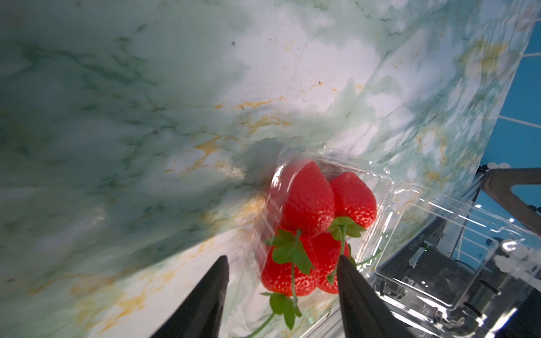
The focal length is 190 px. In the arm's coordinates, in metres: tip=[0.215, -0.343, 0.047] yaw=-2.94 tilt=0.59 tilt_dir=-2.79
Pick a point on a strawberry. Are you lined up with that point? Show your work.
Strawberry: at (308, 209)
Where the gripper would land: (250, 226)
Offset right in the image ≈ 0.025 m
Offset up in the image ≈ 0.017 m
Image right, in the arm's axes = (cos(yaw), sin(yaw)) = (cos(-2.94), sin(-2.94)) = (-0.980, -0.200)
Image up, in the arm's axes = (-sin(yaw), cos(yaw)) = (0.200, -0.980)
Move = offset right · image right + offset up · image up = 0.025 · (-0.980, -0.200) + 0.017 · (0.200, -0.980) = (-0.021, -0.022) m
New position = tip + move = (0.215, -0.343) + (-0.021, -0.022) = (0.194, -0.365) m
Length of the move = √((-0.021)² + (-0.022)²) = 0.030 m
Lined up (within 0.02 m)? 0.030 ≥ 0.02, so no
